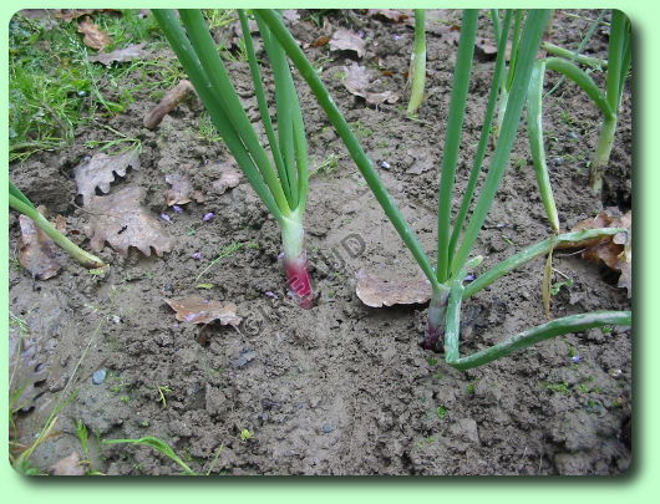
[request] Please, the length of the red-tinged bulb base at (299, 281)?
[reply] 0.044 metres.
[request] Before I do anything, I need to know how wide the red-tinged bulb base at (299, 281) is.
[reply] 0.020 metres.
[request] I'd like to know the width of the dried oak leaf at (126, 223).
[reply] 0.061 metres.
